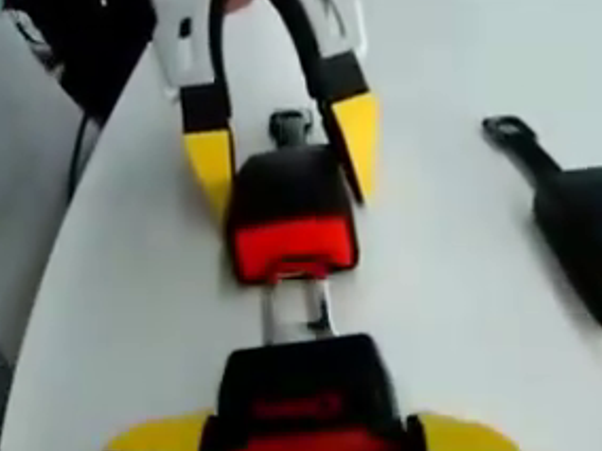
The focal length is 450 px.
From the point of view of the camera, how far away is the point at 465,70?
0.329 m

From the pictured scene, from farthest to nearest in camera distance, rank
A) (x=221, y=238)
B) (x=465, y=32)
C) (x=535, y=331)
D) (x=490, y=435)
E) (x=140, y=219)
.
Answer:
(x=465, y=32) > (x=140, y=219) > (x=221, y=238) > (x=535, y=331) > (x=490, y=435)

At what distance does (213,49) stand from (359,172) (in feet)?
0.287

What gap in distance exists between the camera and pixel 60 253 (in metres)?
0.221

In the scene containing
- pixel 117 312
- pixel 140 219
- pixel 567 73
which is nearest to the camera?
pixel 117 312

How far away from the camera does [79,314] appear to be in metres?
0.183

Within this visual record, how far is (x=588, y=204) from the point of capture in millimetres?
150

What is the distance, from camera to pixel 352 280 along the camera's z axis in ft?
0.580

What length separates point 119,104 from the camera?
0.380 m

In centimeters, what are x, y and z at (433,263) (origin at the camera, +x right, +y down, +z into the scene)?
(5.4, 1.6, 17.7)

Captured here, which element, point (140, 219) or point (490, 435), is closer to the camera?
point (490, 435)

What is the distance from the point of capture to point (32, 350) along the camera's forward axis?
16.8 centimetres

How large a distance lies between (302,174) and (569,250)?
115mm

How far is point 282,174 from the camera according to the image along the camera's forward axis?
0.191 metres

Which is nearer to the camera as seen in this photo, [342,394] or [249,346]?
[342,394]

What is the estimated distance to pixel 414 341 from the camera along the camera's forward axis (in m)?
0.150

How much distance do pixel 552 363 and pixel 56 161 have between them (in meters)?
0.321

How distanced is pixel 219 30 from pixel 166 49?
0.089 feet

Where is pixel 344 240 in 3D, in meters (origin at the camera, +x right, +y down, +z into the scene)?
(0.016, 0.006, 0.169)

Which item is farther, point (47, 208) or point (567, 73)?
point (567, 73)

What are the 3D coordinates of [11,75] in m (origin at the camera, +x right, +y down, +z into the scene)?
(-0.214, -0.111, 0.269)

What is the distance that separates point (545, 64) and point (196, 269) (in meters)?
0.331

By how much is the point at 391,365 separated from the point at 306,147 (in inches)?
4.53
